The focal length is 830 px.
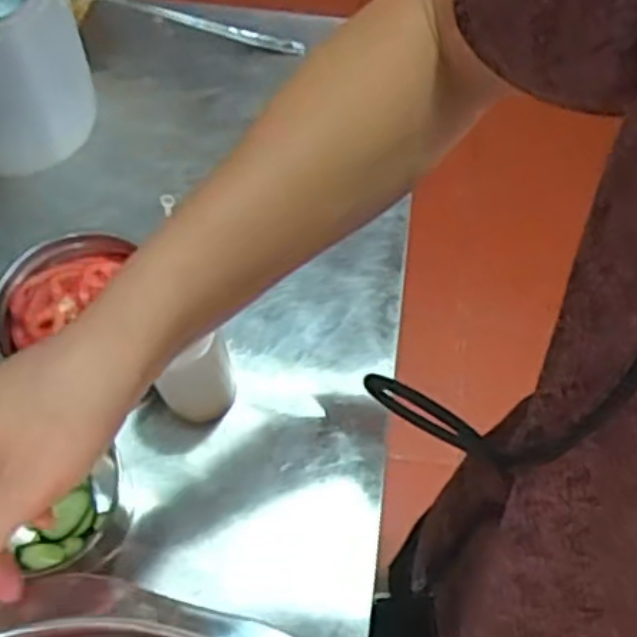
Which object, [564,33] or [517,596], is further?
[517,596]

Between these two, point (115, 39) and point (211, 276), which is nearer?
point (211, 276)

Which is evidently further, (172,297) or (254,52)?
(254,52)

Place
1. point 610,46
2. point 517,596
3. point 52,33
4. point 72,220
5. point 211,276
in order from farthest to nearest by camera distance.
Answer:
point 72,220 → point 52,33 → point 211,276 → point 517,596 → point 610,46

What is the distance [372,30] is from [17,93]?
47.2 centimetres

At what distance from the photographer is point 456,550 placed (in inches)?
19.26

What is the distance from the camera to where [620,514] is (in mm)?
304

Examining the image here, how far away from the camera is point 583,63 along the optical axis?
1.016 ft

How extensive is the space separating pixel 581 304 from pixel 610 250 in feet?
0.11

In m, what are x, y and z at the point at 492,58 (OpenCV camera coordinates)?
(0.079, -0.118, 0.378)

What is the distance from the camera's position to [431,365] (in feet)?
2.63

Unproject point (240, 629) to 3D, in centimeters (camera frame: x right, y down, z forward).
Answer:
(-4.1, 16.5, 43.5)

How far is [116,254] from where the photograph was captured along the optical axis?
2.533 feet

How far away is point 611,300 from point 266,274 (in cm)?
18.6

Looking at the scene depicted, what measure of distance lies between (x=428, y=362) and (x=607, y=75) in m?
0.52

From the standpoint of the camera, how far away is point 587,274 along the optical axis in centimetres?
33.3

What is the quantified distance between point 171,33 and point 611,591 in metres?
0.77

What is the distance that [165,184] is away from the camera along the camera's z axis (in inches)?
33.70

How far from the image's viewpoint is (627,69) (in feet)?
0.96

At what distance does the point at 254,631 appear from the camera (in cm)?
43.7

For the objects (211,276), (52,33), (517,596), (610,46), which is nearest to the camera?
(610,46)

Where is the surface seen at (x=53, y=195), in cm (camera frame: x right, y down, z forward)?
(-27.4, -12.7, 86.8)

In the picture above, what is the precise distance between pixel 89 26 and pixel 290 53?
0.21 meters
